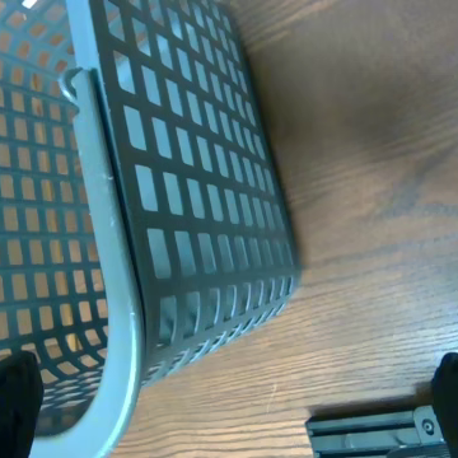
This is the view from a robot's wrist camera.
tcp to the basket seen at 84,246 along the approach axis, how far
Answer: 0.302m
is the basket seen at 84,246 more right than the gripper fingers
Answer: no
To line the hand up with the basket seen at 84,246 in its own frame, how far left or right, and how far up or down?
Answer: left: 0.152m, then down: 0.129m
